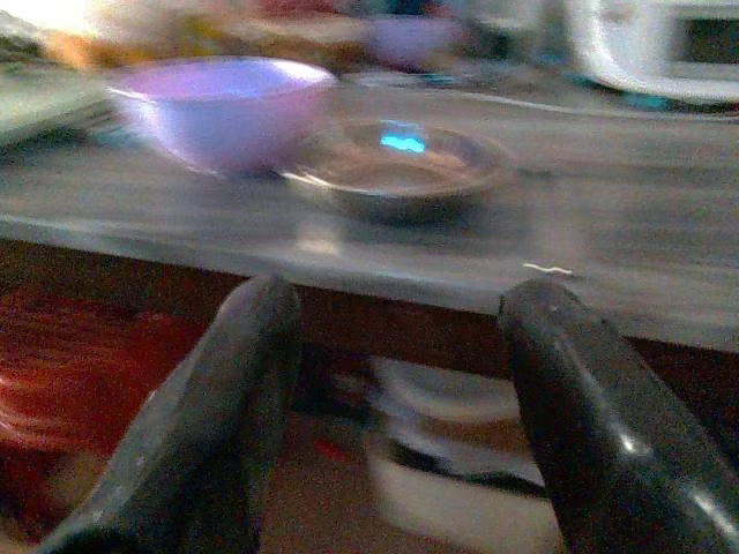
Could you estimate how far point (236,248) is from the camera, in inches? 9.8 in
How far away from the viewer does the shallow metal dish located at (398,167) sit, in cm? 31.3 cm
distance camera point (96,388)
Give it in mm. 508 mm
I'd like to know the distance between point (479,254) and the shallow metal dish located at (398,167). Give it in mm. 106 mm
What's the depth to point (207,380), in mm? 63 mm
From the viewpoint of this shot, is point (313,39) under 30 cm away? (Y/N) N
